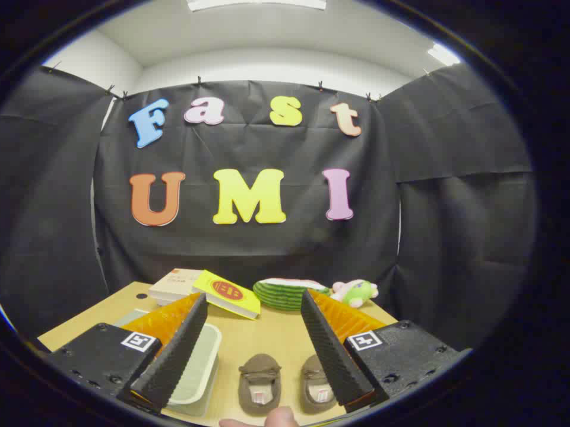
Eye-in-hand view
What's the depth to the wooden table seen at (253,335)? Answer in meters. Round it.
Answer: 0.51
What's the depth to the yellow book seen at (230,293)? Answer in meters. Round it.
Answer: 0.66
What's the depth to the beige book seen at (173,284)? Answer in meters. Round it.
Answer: 0.61
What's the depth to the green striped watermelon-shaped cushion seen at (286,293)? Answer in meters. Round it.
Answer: 0.67
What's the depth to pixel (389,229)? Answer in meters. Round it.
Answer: 1.13
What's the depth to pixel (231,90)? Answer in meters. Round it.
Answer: 1.06
